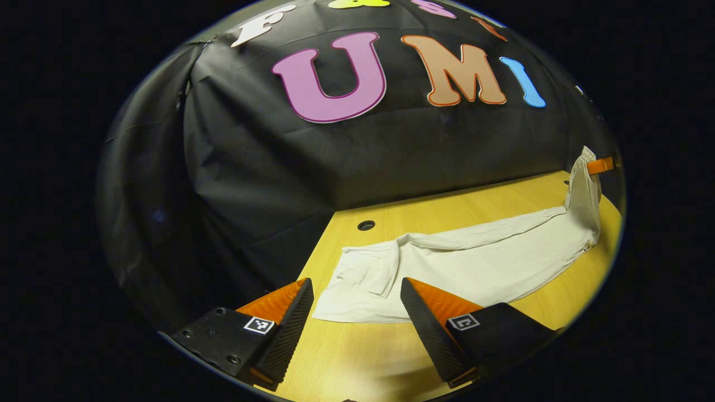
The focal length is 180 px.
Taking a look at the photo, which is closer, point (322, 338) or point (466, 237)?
point (322, 338)

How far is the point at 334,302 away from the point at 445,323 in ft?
0.787

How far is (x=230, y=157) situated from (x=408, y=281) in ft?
2.019

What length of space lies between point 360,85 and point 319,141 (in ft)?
0.696

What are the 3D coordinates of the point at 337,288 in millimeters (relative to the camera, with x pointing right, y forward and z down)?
(-36, 293, 176)

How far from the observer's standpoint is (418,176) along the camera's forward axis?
1.704 feet

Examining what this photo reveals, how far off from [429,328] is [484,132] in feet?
1.912

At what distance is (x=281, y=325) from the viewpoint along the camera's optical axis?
68 millimetres

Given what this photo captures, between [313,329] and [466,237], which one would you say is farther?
[466,237]

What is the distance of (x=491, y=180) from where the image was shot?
0.497 metres

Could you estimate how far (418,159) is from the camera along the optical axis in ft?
1.587

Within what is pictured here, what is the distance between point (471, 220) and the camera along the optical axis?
0.393 meters

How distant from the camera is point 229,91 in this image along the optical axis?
1.120ft

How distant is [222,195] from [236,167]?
13.9 centimetres

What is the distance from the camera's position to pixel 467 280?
0.707 ft

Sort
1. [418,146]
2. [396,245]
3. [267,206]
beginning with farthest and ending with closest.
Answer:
[267,206] > [418,146] > [396,245]

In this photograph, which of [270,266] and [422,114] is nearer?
[422,114]

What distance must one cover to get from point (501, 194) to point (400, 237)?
41.2 cm

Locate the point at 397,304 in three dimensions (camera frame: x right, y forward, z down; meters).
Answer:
(0.061, 0.221, 0.168)

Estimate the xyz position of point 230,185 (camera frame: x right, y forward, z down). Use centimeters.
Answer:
(-43.9, 50.9, -7.4)

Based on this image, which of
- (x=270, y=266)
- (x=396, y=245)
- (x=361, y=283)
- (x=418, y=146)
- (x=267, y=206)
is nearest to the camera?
(x=361, y=283)

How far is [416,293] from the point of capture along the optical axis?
10.9 centimetres

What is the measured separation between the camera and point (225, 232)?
23.33 inches
